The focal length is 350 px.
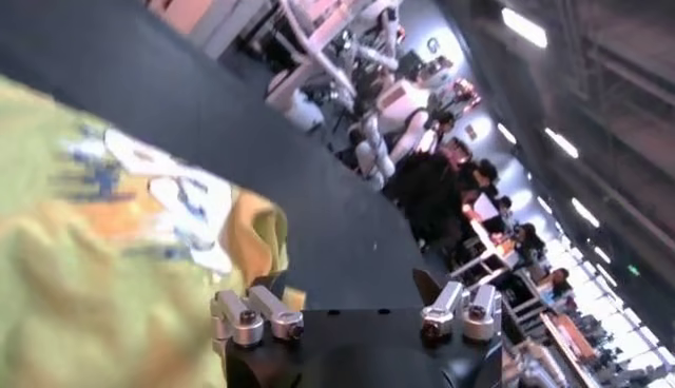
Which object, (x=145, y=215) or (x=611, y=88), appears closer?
(x=145, y=215)

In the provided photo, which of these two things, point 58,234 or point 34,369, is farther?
point 58,234

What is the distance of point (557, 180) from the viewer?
17.753 ft

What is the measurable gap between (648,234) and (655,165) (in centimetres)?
94.0

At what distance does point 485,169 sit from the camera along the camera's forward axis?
3.363m

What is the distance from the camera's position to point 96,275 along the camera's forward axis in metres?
0.196

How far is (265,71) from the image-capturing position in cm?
347.0

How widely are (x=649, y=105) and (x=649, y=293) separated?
7.653 ft

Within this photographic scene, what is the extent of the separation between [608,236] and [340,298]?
5.824 meters

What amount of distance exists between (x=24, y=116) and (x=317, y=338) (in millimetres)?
238

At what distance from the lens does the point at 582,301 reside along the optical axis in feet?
14.581

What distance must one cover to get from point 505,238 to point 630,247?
8.602 feet

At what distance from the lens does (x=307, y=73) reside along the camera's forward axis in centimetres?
149.9

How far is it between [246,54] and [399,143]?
2049mm

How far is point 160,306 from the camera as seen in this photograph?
21.0cm

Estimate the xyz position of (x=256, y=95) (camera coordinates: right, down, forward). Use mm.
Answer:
(-135, -165, 574)

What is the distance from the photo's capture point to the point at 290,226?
419 mm

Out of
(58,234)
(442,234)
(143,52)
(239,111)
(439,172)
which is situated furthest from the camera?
(442,234)

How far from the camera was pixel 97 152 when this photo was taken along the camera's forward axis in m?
0.249

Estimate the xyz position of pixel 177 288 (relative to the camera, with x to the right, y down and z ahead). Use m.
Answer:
(-0.103, 0.060, 0.222)

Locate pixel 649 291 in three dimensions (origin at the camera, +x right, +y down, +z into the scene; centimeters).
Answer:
(394.9, 122.3, 436.1)

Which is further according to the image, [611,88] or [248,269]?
[611,88]

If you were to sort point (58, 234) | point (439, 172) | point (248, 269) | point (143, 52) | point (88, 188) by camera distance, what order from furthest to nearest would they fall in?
point (439, 172), point (143, 52), point (248, 269), point (88, 188), point (58, 234)
